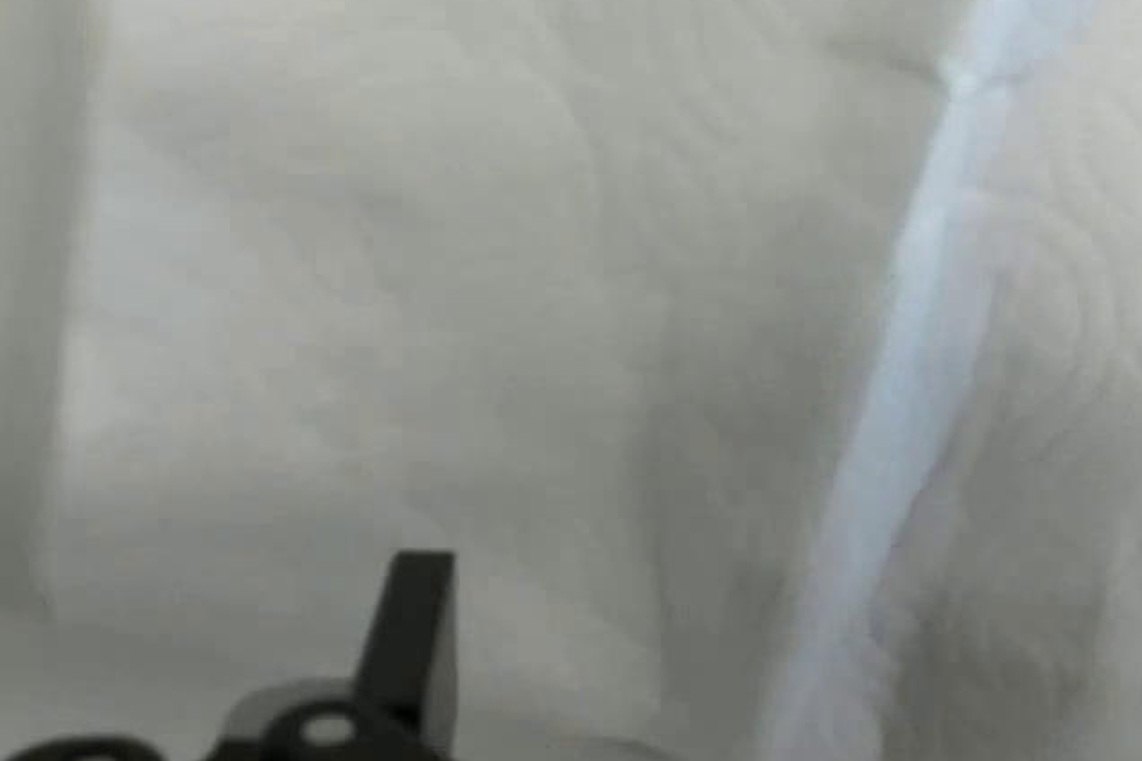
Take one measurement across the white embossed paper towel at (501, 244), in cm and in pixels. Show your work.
True size ≈ 14.2 cm
Endpoints: (93, 173), (926, 318)
Apparent size = √((926 - 93)² + (318 - 173)²) = 846 px
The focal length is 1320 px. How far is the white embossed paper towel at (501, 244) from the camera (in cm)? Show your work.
Depth = focal length × true size / apparent size = 1320 × 14.2 / 846 = 22.2 cm
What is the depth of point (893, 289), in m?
0.23
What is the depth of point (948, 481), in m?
0.25
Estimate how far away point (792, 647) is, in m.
0.27
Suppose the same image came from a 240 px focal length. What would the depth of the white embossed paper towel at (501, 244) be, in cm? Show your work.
Depth = focal length × true size / apparent size = 240 × 14.2 / 846 = 4.0 cm
